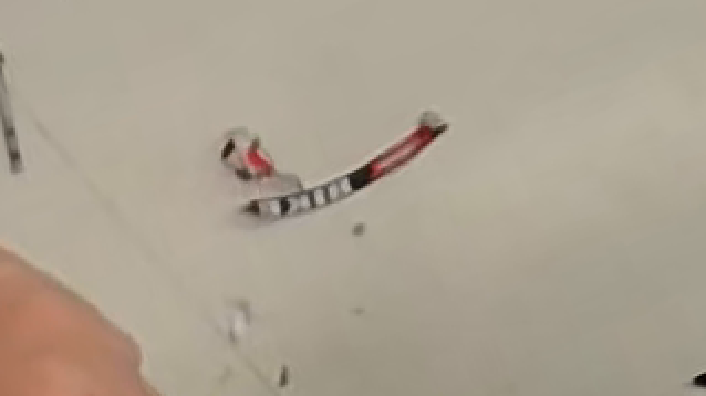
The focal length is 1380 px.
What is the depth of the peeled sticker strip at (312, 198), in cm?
103.7
